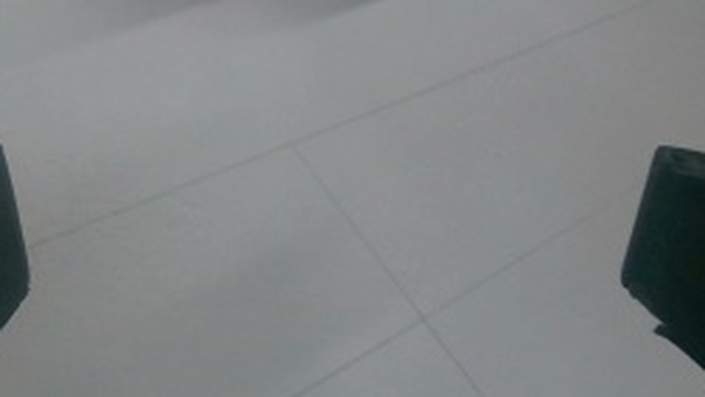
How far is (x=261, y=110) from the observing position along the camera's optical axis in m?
0.269

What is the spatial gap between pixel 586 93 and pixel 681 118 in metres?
0.054

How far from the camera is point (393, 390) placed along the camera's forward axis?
21.0cm

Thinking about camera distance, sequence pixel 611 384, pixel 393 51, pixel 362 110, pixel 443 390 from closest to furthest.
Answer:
pixel 443 390, pixel 611 384, pixel 362 110, pixel 393 51

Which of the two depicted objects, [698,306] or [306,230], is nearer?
[698,306]

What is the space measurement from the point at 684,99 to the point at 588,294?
15.6cm

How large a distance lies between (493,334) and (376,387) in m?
0.054

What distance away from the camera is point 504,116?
308 mm

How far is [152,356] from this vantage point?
0.632 feet

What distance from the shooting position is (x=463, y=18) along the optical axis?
34.6 centimetres

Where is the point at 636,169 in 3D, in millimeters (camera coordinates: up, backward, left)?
(14, -310, -136)

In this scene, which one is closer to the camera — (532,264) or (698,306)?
(698,306)

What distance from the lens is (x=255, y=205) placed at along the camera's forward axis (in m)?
0.238

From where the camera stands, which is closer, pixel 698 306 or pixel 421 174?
pixel 698 306

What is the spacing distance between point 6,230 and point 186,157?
167 mm

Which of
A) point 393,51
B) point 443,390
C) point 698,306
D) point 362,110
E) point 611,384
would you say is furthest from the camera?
point 393,51

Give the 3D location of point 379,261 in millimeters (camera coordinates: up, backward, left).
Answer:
(-25, -239, -10)

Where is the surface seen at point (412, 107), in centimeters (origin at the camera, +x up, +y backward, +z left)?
(4.3, -29.4, -2.7)

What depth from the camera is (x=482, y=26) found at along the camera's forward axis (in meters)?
0.345

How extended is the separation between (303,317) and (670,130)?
9.00 inches

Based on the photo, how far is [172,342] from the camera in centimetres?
19.7

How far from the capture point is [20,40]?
0.838 ft
